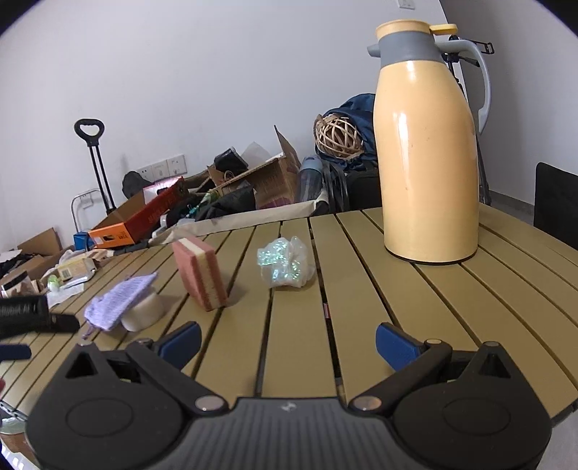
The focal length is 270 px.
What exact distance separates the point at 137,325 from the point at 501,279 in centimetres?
43.0

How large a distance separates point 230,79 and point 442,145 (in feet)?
3.443

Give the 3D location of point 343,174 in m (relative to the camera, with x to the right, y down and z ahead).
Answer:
(0.123, -0.200, 0.594)

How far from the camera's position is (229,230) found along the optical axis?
0.621 meters

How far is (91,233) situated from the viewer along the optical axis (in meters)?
0.705

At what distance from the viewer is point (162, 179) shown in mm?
1107

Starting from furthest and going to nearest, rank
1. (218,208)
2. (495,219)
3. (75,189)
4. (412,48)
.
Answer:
(75,189), (218,208), (495,219), (412,48)

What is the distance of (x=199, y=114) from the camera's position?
1004mm

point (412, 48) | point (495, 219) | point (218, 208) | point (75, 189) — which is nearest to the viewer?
point (412, 48)

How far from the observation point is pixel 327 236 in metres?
0.463

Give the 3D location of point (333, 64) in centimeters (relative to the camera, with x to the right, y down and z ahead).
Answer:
(18.3, -84.3, 92.2)

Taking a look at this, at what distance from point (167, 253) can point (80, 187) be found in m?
1.081

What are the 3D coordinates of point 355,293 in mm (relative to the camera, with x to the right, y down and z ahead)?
(70, 35, 282)

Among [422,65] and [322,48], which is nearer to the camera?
[422,65]

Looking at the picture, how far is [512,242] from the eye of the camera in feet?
0.993

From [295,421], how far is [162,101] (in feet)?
4.354

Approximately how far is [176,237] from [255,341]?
50.6 cm

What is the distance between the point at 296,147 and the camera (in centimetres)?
106.8

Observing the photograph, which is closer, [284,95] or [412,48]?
[412,48]

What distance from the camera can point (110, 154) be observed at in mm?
1040

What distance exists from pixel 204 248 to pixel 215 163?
0.734 m

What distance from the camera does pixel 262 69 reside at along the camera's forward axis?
36.80 inches

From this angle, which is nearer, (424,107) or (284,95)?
(424,107)
